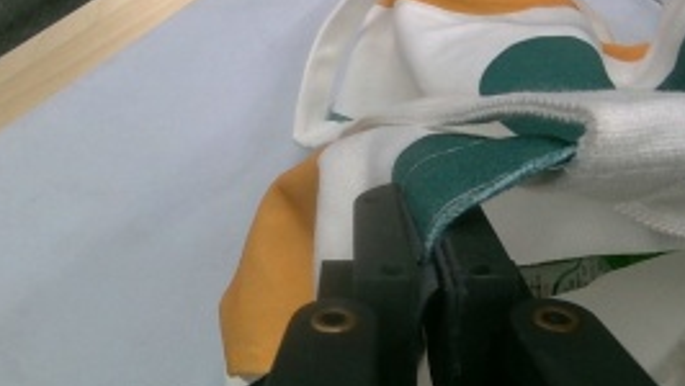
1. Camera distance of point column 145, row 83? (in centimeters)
~36.2 centimeters.
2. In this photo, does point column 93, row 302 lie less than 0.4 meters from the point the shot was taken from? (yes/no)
Yes.
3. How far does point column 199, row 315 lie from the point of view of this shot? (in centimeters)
~29.7 centimeters.
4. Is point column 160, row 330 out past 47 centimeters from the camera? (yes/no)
No.
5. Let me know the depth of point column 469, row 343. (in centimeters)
~7.8 centimeters.
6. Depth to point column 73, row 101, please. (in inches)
~14.2 inches.
